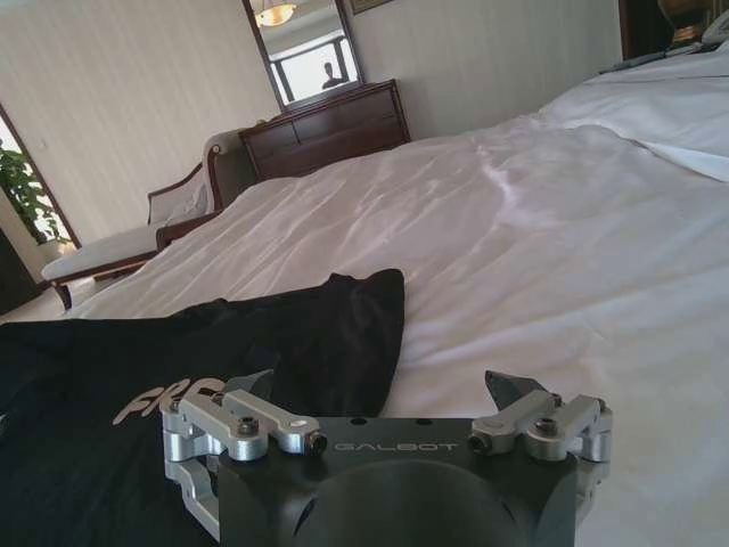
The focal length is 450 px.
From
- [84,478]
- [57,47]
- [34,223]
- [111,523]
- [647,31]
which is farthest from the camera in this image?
[34,223]

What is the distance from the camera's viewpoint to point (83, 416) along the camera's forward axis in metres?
0.461

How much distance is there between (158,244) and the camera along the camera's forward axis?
1.961 m

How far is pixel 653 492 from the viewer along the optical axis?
234 millimetres

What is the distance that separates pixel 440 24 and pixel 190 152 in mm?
2225

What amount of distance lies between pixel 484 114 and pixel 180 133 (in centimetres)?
247.3

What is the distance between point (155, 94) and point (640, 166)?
12.641 ft

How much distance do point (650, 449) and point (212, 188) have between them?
316.6 cm

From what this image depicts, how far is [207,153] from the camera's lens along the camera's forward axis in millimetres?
3011

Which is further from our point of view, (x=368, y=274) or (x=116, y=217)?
(x=116, y=217)

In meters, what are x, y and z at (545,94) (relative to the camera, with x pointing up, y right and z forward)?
(1.359, 1.372, 3.287)

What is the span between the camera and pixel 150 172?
3.879m

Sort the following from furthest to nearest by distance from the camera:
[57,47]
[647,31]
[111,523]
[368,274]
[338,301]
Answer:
[57,47] > [647,31] > [368,274] > [338,301] > [111,523]

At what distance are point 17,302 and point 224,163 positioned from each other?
2801mm

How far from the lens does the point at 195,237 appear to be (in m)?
1.165

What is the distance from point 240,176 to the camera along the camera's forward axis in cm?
339.3

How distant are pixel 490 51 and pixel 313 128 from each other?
1.407 metres

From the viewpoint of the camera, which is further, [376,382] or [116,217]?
[116,217]

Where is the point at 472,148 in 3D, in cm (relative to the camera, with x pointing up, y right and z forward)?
(36.8, 32.2, 127.6)

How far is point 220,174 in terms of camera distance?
3.129 m

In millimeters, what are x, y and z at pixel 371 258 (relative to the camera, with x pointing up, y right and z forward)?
(28, 18, 650)

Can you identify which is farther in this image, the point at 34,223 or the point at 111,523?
the point at 34,223

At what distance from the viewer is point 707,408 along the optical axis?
0.266 meters
